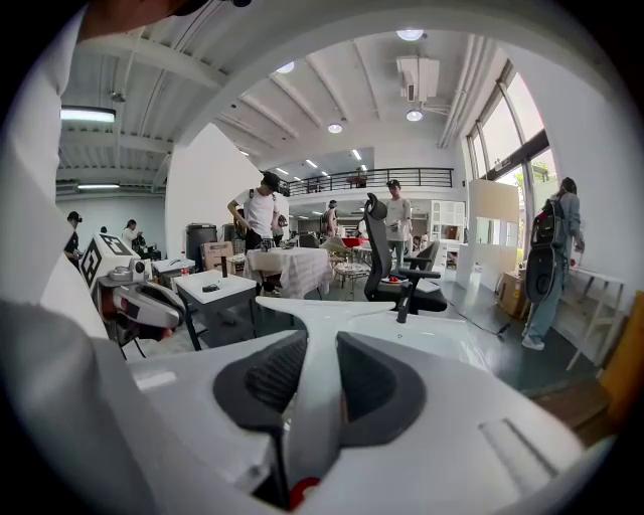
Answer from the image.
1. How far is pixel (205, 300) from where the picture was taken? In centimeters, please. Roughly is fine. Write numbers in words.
Seventy-four centimetres
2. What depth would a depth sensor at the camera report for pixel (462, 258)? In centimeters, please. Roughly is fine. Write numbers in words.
Two hundred thirty-eight centimetres
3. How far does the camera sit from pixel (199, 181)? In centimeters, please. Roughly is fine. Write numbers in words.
Two hundred fifty centimetres
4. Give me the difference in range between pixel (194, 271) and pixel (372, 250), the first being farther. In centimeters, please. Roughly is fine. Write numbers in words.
Eighty centimetres
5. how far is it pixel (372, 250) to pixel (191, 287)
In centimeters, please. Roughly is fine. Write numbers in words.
One hundred thirty-two centimetres
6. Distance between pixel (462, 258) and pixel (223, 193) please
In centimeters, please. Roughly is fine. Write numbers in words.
Five hundred forty-four centimetres
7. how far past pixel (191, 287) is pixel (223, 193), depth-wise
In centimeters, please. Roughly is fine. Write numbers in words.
Two hundred twenty-seven centimetres
